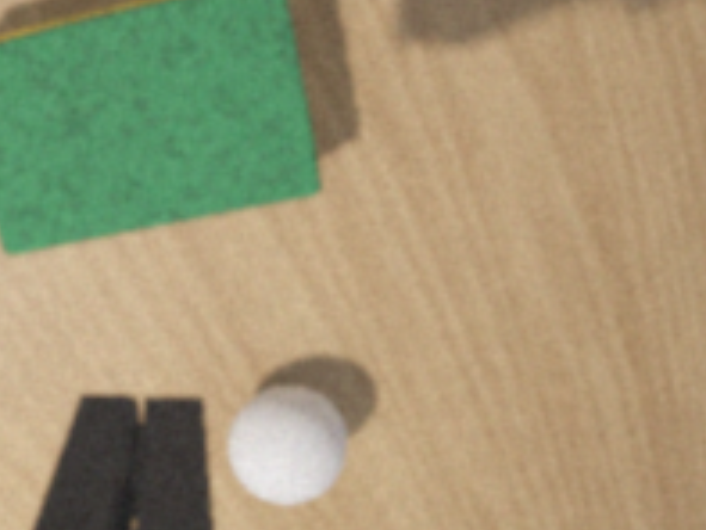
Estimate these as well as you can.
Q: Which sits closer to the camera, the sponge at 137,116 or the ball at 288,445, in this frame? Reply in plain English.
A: I'd say the sponge.
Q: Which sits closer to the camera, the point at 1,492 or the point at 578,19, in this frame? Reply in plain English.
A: I'd say the point at 578,19.
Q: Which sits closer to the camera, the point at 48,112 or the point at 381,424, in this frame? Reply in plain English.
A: I'd say the point at 48,112.
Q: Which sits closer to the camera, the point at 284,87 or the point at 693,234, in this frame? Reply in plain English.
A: I'd say the point at 284,87.
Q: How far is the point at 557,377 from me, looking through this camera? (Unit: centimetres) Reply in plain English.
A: It's roughly 26.0 cm from the lens.
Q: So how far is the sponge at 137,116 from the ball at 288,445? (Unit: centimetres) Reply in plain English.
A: Somewhere around 10.1 cm.
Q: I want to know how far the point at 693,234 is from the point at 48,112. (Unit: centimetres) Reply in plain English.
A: Around 20.5 cm.
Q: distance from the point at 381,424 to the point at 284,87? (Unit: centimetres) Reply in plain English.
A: I'd say 12.6 cm.
